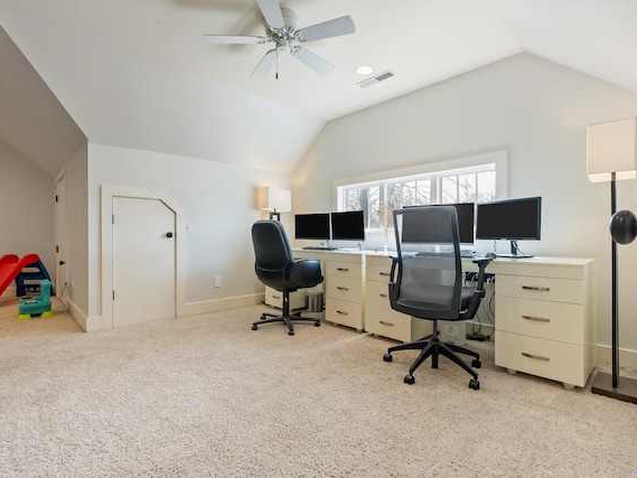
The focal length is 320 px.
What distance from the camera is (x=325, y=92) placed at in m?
3.56

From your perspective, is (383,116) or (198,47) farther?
(383,116)

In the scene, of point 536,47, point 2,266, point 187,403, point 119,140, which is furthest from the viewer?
point 2,266

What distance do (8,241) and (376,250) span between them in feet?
19.0

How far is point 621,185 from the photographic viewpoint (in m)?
2.39

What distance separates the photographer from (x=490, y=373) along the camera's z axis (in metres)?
2.29

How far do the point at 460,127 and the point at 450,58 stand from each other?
2.08 feet

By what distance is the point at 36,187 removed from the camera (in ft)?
17.0

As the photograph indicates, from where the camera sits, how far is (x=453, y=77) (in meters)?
3.24

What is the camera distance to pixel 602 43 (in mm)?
1998

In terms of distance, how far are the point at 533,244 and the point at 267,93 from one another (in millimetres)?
3055

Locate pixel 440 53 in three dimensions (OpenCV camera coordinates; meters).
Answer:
(1.06, -1.62, 2.82)

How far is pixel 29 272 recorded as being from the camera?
4.75 metres

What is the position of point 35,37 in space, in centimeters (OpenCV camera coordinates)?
(-217, -154, 236)

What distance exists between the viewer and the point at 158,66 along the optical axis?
2924 mm

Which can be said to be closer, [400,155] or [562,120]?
[562,120]

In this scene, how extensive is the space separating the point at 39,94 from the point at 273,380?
130 inches

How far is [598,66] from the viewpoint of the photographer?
2304 millimetres

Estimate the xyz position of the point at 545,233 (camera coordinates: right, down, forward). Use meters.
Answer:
(1.88, -0.05, 2.71)

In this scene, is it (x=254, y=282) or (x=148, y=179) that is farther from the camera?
(x=254, y=282)

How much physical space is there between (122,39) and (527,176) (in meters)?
3.60

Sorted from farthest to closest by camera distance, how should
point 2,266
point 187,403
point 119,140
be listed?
point 2,266
point 119,140
point 187,403

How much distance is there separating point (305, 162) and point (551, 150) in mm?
3020
